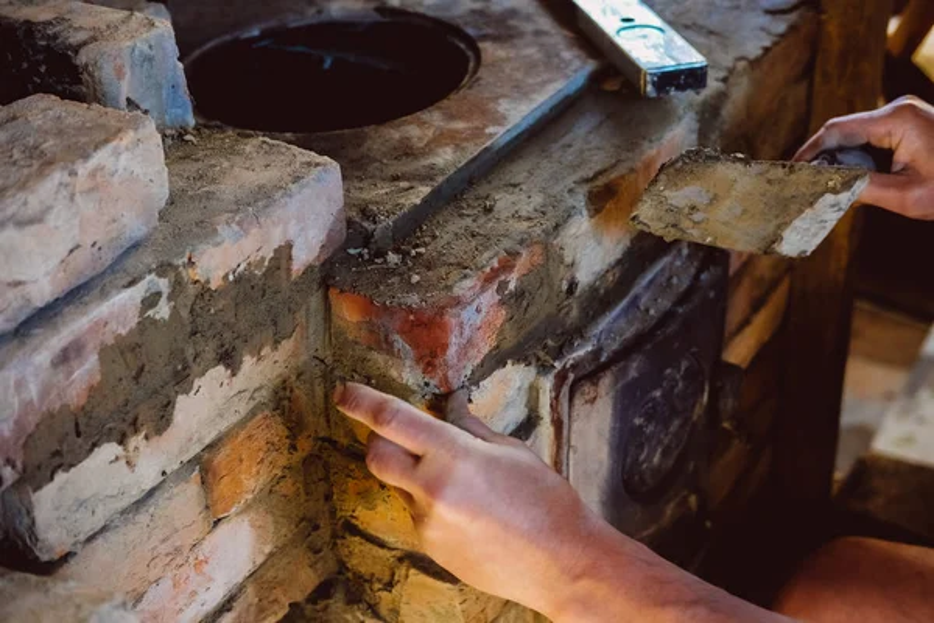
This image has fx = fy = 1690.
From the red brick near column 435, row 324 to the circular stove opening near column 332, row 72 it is 1.5ft.
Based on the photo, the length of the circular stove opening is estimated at 0.8ft.
